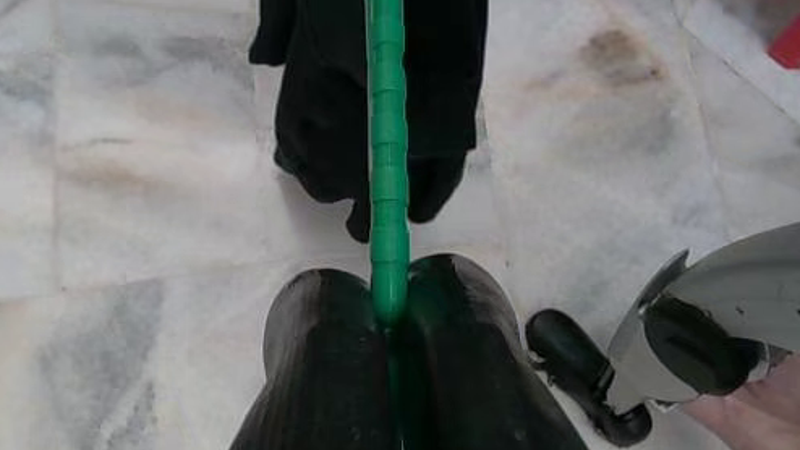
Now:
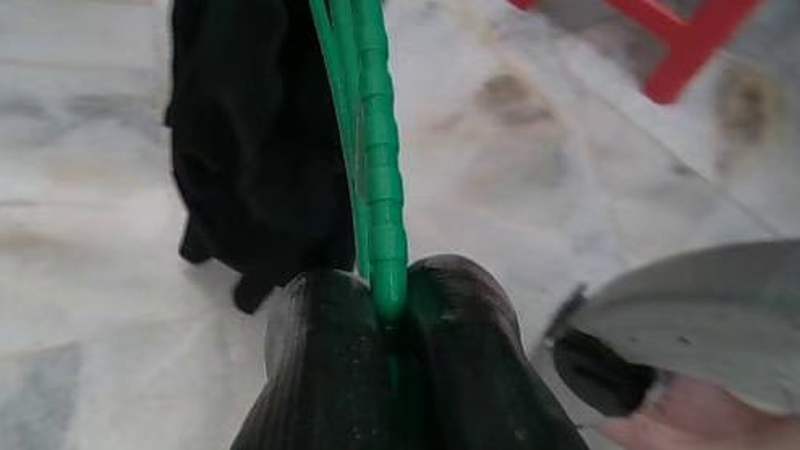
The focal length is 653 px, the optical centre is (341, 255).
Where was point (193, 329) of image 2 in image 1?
[272, 274]
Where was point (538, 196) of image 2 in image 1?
[639, 162]
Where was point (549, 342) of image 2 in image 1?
[642, 310]
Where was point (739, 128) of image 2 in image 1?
out of view
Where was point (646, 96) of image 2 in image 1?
[773, 59]
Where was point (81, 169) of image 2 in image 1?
[173, 110]
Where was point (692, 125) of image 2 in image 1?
out of view
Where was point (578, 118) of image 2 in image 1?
[691, 81]
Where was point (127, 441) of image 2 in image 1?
[202, 377]
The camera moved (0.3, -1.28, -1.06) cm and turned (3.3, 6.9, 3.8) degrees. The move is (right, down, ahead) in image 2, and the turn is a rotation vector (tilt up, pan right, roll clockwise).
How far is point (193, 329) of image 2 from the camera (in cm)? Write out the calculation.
Same point in image 1: (272, 274)
Lens distortion: small
With the camera's turn undone = (272, 274) rotated by (-3.3, -6.9, -3.8) degrees = (193, 320)
Parallax in y = 320 − 329 = -9 px, too small to triangulate
Depth ≈ 84.5 cm
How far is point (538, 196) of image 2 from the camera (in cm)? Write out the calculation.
Same point in image 1: (639, 162)
Lens distortion: small
With the camera's turn undone = (639, 162) rotated by (-3.3, -6.9, -3.8) degrees = (542, 187)
Parallax in y = 187 − 196 = -9 px, too small to triangulate
Depth ≈ 98.3 cm
